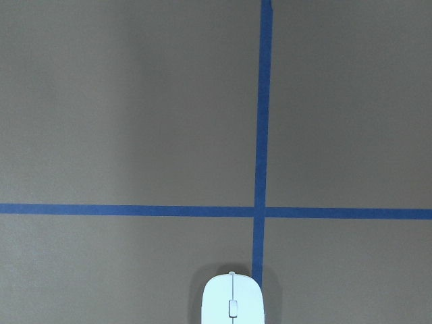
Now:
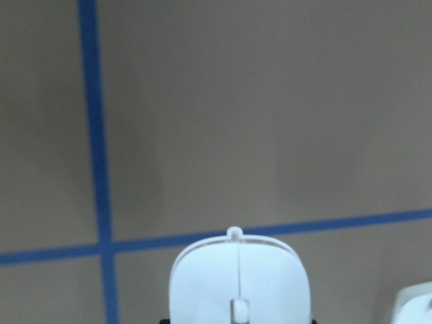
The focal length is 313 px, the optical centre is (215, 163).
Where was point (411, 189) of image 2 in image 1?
out of view
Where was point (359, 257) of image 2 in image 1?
out of view
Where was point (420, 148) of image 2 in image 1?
out of view
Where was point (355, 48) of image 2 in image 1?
out of view
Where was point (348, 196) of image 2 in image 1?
out of view
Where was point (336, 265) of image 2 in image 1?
out of view
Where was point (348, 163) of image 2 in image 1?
out of view
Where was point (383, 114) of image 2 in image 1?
out of view
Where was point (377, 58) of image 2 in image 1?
out of view
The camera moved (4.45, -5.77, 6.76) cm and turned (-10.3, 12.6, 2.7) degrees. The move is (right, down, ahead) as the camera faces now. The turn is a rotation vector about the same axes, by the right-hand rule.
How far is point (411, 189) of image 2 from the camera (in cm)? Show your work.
Same point in image 1: out of view, so can't triangulate
Estimated depth ≈ 26.7 cm
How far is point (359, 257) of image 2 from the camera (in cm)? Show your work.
Same point in image 1: out of view, so can't triangulate
Estimated depth ≈ 27.9 cm
